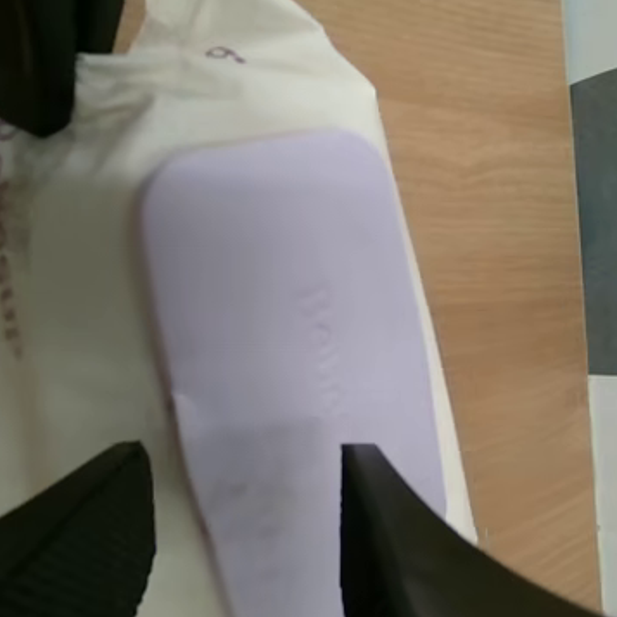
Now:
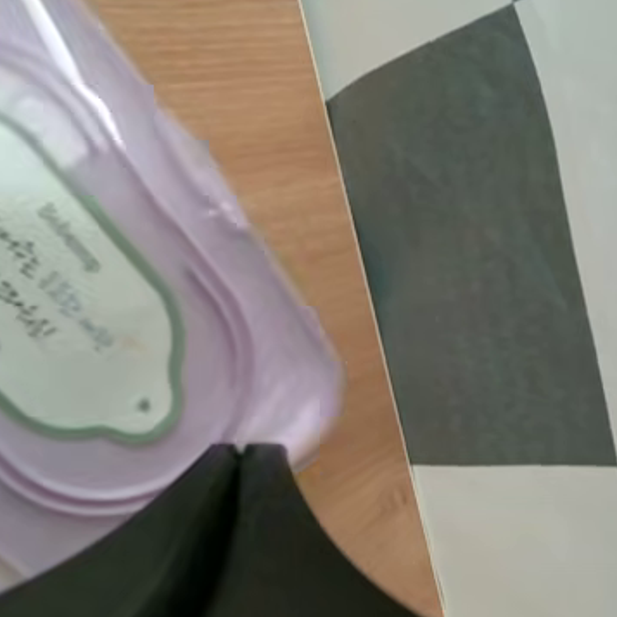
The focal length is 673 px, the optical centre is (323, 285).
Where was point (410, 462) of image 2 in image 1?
[589, 371]
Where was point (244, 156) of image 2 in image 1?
[516, 115]
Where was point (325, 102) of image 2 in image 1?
[569, 86]
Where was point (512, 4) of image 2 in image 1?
out of view
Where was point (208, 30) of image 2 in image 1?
[505, 16]
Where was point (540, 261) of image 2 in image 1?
out of view
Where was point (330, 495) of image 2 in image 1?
[537, 379]
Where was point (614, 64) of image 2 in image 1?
out of view
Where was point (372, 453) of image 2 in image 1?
[565, 358]
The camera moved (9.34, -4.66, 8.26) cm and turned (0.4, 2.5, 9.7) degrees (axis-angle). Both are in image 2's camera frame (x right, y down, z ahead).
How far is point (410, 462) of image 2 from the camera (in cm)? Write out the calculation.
In image 1: (589, 371)
Lens distortion: small
Corrected for the turn = (589, 371) rotated by (-0.4, -2.5, -9.7) degrees = (567, 331)
Shift in x = 567 − 410 = 157 px
Pixels from centre = 567 − 323 = 244 px
Depth = (focal length × move right − pixels from centre × move ahead) ÷ shift = (673 × 9.34 − 244 × 8.26) ÷ 157 = (6285.82 − 2015.44) ÷ 157 = 4270.38 ÷ 157 = 27.2 cm
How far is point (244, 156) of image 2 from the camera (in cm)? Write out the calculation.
In image 1: (516, 115)
Lens distortion: small
Corrected for the turn = (516, 115) rotated by (-0.4, -2.5, -9.7) degrees = (454, 94)
Shift in x = 454 − 244 = 210 px
Pixels from centre = 454 − 323 = 131 px
Depth = (focal length × move right − pixels from centre × move ahead) ÷ shift = (673 × 9.34 − 131 × 8.26) ÷ 210 = (6285.82 − 1082.06) ÷ 210 = 5203.76 ÷ 210 = 24.8 cm
